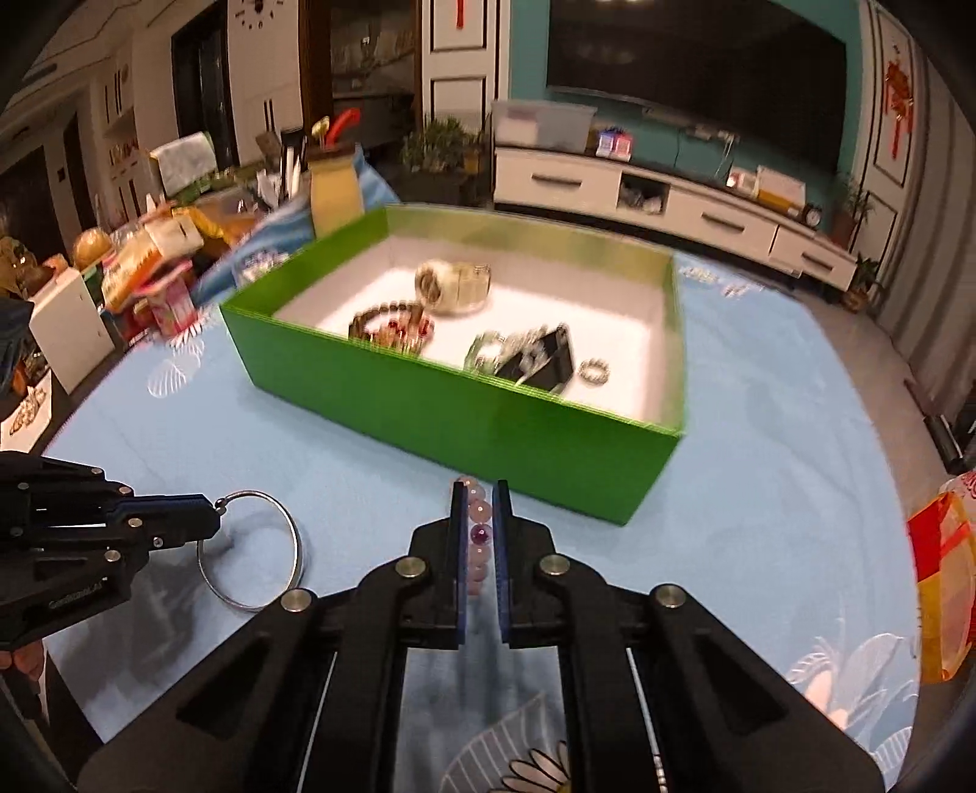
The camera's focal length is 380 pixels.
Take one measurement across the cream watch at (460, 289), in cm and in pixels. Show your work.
Real size ~ 6.4 cm
Edges: (414, 285), (488, 292)
Size in the image = sqrt((488 - 414)**2 + (292 - 285)**2) = 74 px
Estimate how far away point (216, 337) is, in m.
0.303
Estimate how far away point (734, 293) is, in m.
0.381
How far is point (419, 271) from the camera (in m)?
0.302
